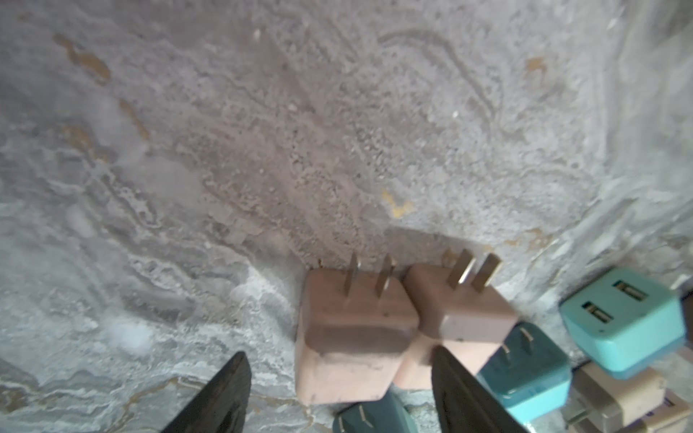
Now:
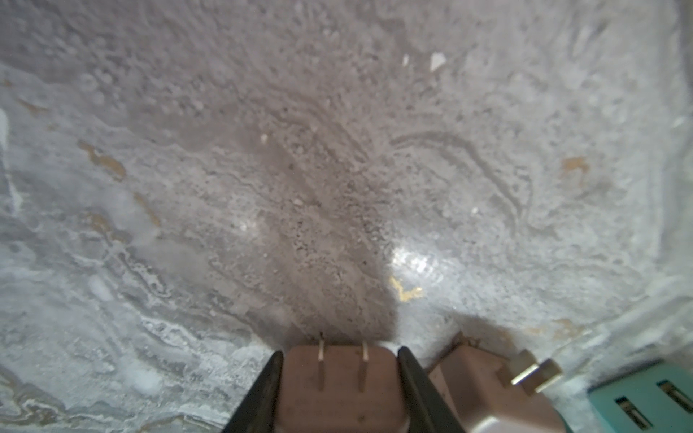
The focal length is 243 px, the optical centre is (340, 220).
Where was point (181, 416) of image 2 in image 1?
[175, 378]
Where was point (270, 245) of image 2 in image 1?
[266, 159]
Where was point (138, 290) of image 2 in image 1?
[124, 221]
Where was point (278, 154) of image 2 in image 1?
[272, 52]
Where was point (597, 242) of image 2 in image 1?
[558, 145]
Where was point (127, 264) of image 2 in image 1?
[113, 189]
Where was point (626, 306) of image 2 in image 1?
[583, 211]
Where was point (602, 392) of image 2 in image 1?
[571, 302]
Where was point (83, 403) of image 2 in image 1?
[60, 375]
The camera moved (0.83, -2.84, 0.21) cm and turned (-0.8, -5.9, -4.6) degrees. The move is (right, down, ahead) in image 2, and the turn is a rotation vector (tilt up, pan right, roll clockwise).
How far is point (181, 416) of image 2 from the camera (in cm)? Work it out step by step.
Match in image 1: (175, 378)
Lens distortion: small, but non-square pixels can throw off triangulation
Depth by eye ≈ 11.7 cm
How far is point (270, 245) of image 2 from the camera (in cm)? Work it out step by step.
Match in image 1: (266, 159)
Lens distortion: small
With the camera's turn undone = (266, 159) rotated by (0.8, 5.9, 4.6) degrees = (297, 152)
Shift in y = 152 − 245 = -93 px
Pixels from centre = 152 − 220 = -68 px
Depth = (focal length × move down − pixels from centre × move ahead) ÷ shift = (243 × (-2.84) − (-68) × 0.21) ÷ (-93) = (-690.12 − (-14.28)) ÷ (-93) = -675.84 ÷ (-93) = 7.3 cm
